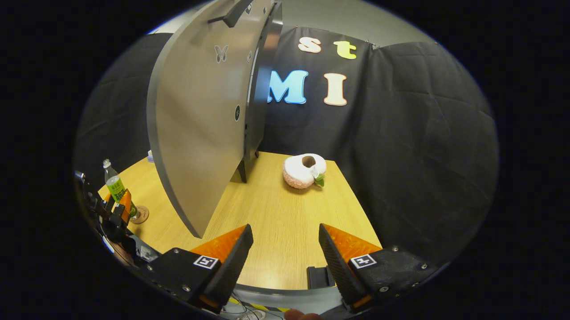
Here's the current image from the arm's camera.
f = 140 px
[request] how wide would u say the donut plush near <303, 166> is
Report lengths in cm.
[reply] 17.5 cm.
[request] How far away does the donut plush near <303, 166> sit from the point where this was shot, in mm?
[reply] 540 mm.
